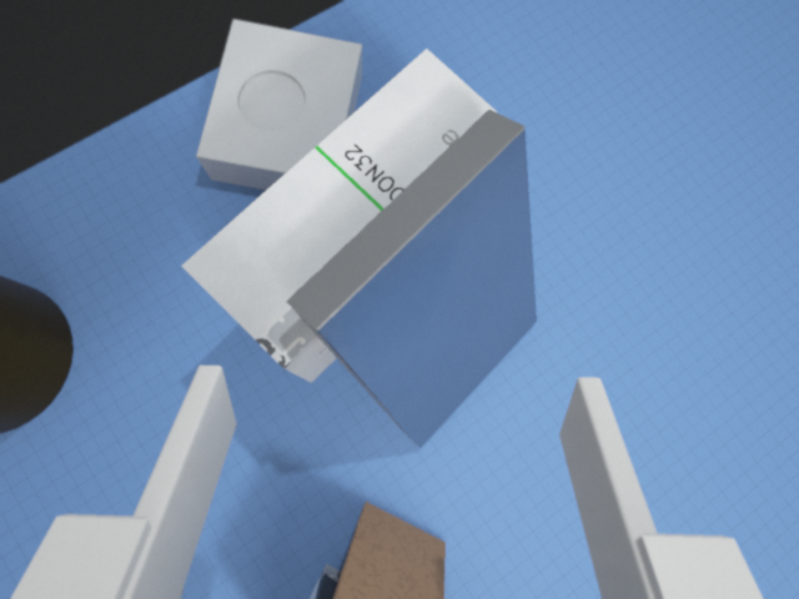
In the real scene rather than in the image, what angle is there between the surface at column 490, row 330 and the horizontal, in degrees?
65
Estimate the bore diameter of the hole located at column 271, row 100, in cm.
3.7
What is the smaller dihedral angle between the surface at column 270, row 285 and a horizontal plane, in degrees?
0
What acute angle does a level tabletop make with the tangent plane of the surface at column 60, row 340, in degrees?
90
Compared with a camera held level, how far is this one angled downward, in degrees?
78
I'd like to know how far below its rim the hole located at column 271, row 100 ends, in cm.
0.3
